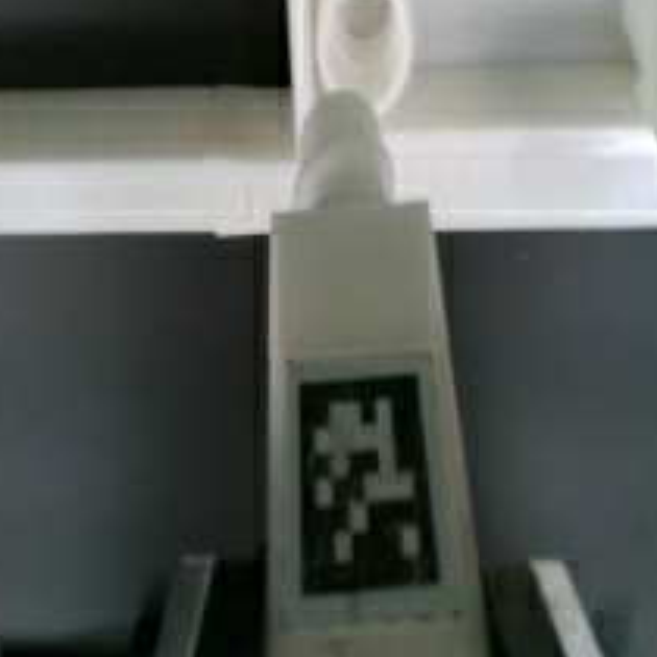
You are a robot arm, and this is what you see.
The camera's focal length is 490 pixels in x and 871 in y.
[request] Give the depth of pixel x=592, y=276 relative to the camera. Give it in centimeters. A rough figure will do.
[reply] ~25 cm
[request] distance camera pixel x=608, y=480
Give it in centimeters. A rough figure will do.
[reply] ~32 cm
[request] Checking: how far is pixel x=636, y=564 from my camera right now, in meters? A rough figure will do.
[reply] ~0.37 m
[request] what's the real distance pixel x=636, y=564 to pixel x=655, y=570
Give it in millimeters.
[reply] ~18 mm
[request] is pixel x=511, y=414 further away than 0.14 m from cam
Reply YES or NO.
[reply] YES
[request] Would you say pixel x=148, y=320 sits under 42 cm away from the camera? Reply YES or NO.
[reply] YES
